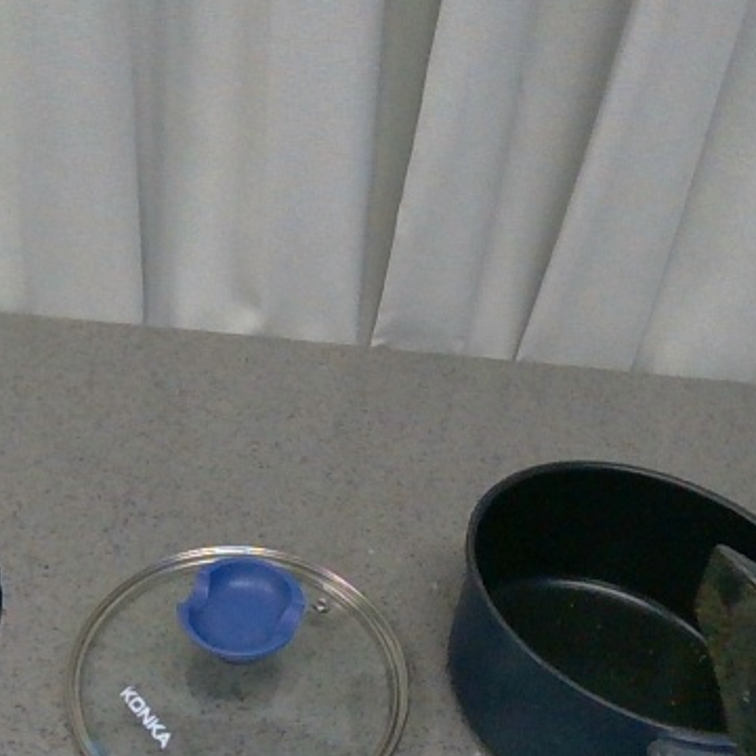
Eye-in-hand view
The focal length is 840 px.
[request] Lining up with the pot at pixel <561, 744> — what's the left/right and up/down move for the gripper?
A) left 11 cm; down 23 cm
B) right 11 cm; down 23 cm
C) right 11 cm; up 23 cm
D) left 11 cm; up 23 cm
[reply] B
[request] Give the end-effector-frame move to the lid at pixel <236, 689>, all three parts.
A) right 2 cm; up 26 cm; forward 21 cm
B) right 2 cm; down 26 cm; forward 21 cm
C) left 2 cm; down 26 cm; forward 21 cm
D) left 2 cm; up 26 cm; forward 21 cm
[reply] C
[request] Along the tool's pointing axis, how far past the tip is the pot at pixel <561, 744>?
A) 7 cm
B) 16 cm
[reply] B
